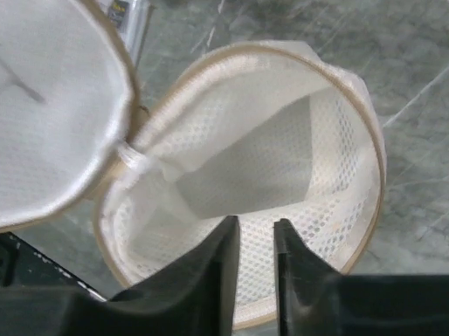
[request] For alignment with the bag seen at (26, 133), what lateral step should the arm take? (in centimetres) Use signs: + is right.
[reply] -11.7
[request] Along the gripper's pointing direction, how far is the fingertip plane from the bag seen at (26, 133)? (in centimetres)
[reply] 5.5
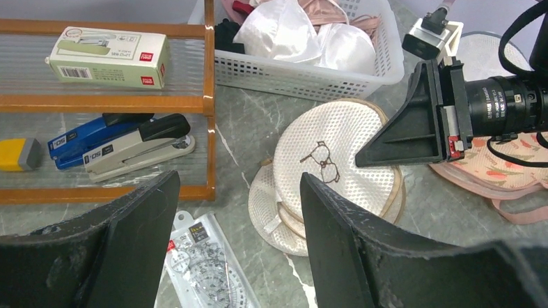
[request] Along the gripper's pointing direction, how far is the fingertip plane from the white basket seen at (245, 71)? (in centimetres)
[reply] 32.3
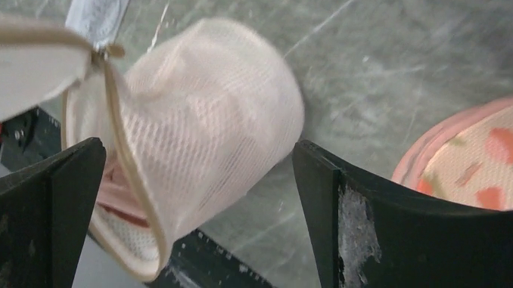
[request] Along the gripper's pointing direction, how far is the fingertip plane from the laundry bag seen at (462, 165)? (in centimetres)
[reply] 4.3
